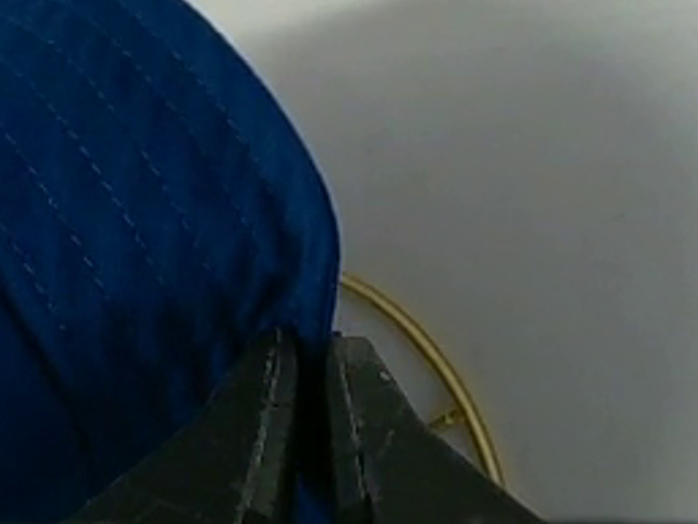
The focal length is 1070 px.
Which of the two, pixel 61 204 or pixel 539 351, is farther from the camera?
pixel 539 351

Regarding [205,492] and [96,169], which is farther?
[96,169]

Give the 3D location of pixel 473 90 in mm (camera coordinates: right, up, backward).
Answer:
(31, 42, -263)

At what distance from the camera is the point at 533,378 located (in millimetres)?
259

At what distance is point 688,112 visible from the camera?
0.232 metres

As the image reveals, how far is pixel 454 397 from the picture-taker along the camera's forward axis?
271mm

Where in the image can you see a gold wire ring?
(430, 354)

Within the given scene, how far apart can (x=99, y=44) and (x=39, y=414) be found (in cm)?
5.9

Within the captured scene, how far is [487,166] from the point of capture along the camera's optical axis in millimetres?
262

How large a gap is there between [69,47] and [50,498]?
0.230 feet

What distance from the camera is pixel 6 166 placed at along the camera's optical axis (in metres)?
0.160

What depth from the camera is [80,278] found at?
0.519 ft

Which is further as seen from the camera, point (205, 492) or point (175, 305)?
point (175, 305)

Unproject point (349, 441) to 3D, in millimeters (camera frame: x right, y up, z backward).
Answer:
(0, -17, -102)

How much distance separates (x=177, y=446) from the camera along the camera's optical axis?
99 mm

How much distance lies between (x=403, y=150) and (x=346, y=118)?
2.0 centimetres

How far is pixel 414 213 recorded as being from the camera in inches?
10.84
